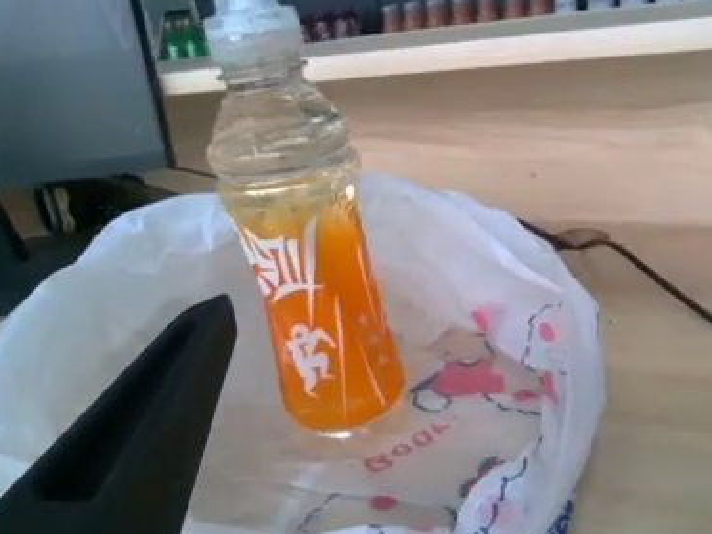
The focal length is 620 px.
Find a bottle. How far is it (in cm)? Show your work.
Location: (311, 282)
Endpoints: (235, 230), (356, 193)
Span in pixels = sqrt((356 - 235)**2 + (230 - 193)**2) = 127 px
Actual span ~ 6.2 cm
Distance from the camera = focal length * actual span / span in pixels = 620 * 6.2 / 127 = 30.3 cm
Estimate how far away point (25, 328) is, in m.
0.293
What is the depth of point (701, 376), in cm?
38.1
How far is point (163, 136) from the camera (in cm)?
58.3
